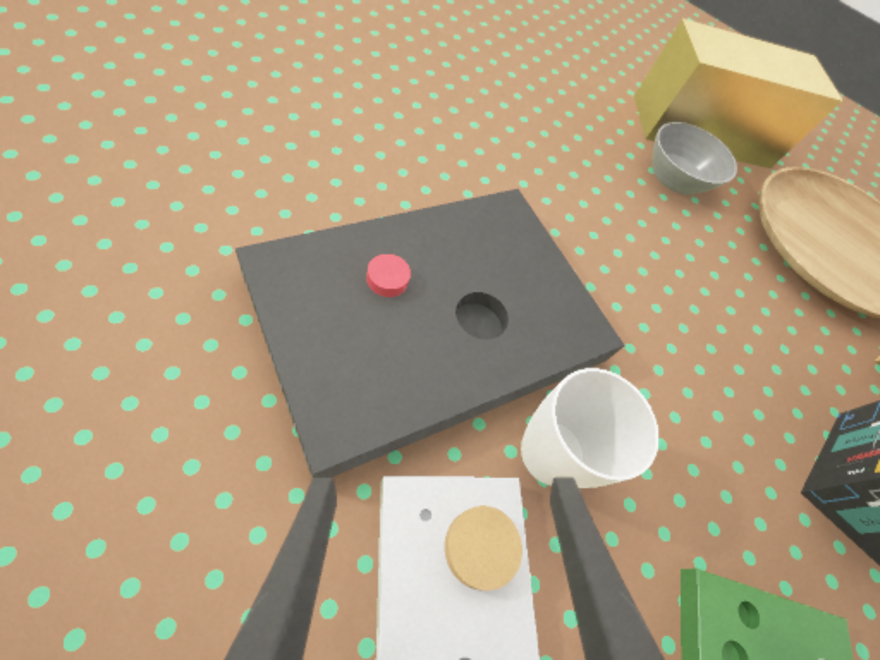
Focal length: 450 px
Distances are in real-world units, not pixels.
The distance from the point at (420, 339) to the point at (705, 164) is 0.33 m.
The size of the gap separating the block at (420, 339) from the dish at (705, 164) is 0.14 m.
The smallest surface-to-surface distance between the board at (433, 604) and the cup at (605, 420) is 0.01 m.
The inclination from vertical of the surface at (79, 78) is 90 deg.
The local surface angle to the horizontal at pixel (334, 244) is 0 deg.
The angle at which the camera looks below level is 59 deg.
